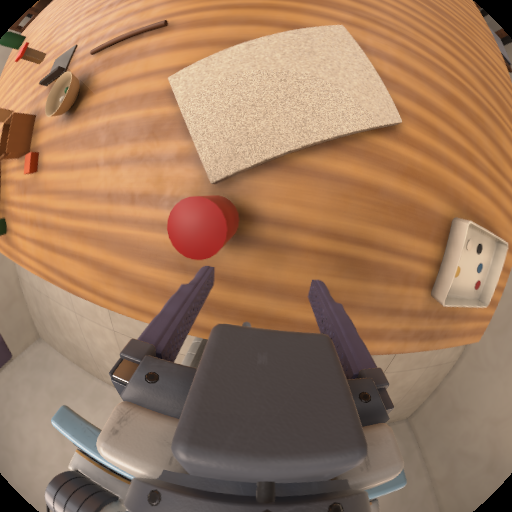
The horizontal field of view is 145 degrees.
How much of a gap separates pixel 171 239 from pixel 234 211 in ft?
0.289

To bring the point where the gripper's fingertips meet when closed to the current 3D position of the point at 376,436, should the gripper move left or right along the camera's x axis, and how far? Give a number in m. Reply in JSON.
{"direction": "right", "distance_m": 0.028}

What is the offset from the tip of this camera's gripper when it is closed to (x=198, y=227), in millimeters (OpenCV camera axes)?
(-65, -51, 34)

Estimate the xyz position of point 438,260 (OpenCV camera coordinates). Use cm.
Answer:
(33.8, 0.8, 26.7)

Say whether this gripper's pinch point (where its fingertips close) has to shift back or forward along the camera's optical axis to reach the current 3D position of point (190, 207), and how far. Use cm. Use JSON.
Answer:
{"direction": "forward", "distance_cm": 3.0}

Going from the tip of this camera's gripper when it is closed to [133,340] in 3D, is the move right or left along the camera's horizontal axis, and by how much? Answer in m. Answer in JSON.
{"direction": "left", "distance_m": 0.057}

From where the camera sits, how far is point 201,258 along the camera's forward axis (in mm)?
216

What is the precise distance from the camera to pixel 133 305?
34.8 centimetres

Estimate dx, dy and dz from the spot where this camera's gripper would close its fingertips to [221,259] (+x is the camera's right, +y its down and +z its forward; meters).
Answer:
(-0.057, -0.017, 0.134)

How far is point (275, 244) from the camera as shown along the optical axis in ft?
0.942

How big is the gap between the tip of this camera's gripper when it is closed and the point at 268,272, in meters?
0.134

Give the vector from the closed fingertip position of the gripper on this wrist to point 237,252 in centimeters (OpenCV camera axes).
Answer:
(-3.2, -2.7, 12.8)

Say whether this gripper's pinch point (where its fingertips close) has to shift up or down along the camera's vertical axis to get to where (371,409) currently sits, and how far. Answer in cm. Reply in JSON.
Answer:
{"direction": "down", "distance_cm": 2.5}

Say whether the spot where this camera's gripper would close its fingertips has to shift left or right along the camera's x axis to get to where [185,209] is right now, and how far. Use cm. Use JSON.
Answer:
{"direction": "left", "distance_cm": 7.9}

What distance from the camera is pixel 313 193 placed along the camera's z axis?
0.261 meters

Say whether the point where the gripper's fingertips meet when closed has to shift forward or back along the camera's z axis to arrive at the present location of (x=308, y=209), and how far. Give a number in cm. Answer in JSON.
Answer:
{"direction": "forward", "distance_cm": 10.1}

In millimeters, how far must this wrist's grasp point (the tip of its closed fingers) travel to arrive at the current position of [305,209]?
147

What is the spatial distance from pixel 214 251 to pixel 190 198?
0.203ft

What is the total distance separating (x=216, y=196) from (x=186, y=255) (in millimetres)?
84

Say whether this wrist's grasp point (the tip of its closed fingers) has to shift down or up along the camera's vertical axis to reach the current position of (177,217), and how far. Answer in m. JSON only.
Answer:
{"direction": "up", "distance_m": 0.063}
